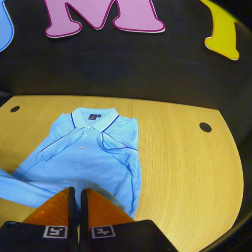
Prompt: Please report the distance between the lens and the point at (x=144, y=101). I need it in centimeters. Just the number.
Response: 57.6

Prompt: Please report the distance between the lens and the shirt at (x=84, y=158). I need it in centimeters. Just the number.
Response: 34.2

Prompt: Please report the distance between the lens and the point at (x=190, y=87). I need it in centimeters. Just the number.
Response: 49.1

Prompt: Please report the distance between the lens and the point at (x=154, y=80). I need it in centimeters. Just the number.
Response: 48.8

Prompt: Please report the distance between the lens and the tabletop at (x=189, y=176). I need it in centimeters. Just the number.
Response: 31.6

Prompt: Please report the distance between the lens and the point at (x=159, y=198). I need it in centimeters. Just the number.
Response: 27.2

